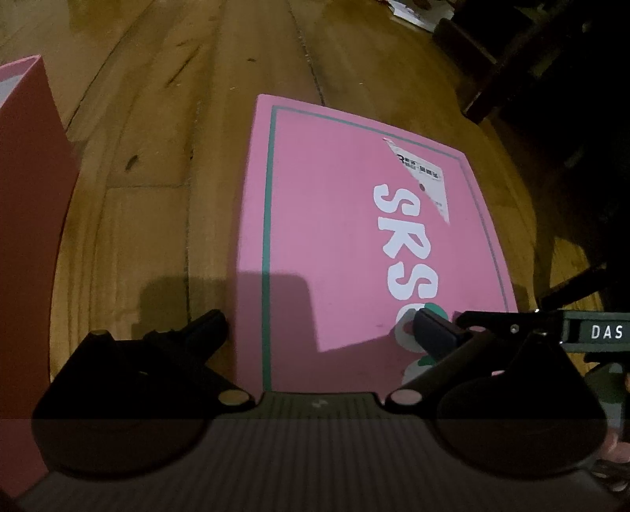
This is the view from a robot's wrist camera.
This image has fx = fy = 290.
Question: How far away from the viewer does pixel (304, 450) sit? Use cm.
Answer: 4.8 centimeters.

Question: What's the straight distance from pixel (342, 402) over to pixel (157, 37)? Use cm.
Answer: 43.9 centimeters.

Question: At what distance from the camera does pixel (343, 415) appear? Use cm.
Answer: 5.9 centimeters.

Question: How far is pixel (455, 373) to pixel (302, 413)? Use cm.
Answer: 4.6 centimeters.

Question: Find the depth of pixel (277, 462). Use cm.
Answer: 4.4 centimeters.

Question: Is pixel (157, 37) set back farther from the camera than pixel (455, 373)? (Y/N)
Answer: Y.

